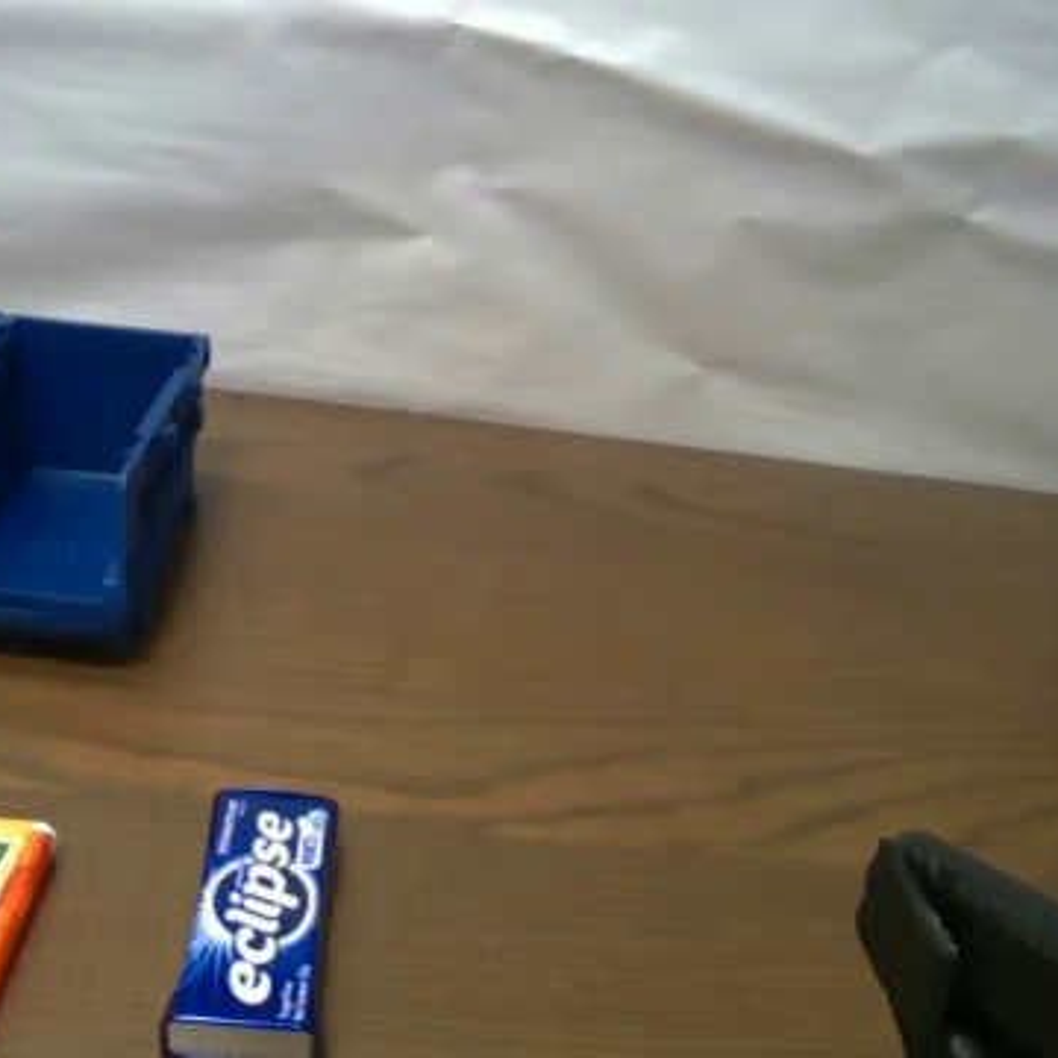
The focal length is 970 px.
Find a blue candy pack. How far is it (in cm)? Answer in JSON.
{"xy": [245, 1003], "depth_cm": 23.3}
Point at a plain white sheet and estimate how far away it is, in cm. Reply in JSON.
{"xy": [865, 233], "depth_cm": 53.8}
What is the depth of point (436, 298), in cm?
55.9
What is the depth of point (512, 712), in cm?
38.1
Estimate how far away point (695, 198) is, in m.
0.53
